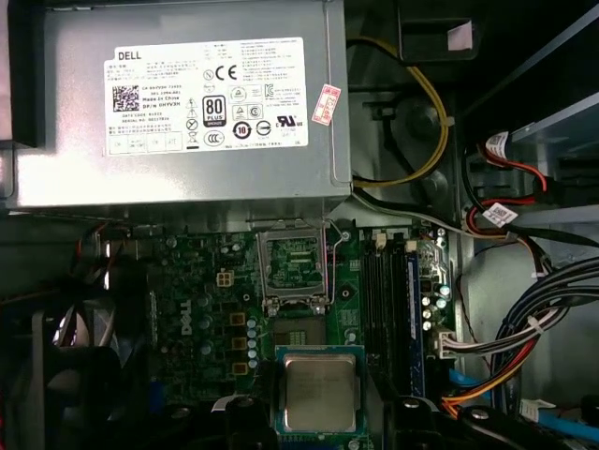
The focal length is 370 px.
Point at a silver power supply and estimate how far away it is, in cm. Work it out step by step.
Pixel: (179, 104)
Edge pixels: (45, 110), (347, 110)
Apparent size = 347 - 45 = 302 px
Actual size ≈ 11.7 cm
Distance from the camera = focal length * actual size / apparent size = 370 * 11.7 / 302 = 14.3 cm
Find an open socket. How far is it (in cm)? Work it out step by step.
Pixel: (292, 265)
Edge pixels: (290, 229), (294, 304)
Apparent size = sqrt((294 - 290)^2 + (304 - 229)^2) = 75 px
Actual size ≈ 5.6 cm
Distance from the camera = focal length * actual size / apparent size = 370 * 5.6 / 75 = 27.6 cm
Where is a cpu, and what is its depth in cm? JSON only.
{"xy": [318, 390], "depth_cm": 15.3}
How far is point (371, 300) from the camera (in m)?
0.277
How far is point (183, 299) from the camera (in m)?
0.282
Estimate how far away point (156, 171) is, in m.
0.142
